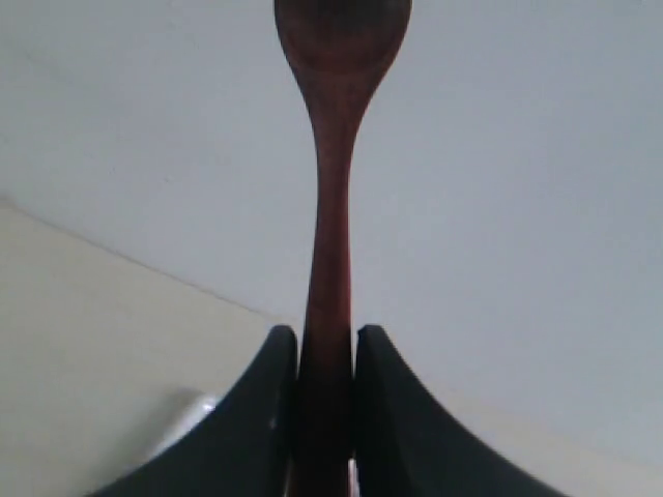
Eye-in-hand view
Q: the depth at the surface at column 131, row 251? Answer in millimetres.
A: 561 millimetres.
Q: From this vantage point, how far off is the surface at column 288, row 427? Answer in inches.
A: 3.5 inches.
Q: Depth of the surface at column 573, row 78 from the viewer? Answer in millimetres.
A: 463 millimetres.
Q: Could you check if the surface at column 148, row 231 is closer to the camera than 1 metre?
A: Yes.
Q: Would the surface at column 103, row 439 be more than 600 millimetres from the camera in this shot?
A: No.
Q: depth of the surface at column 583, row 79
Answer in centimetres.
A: 46.3 centimetres.
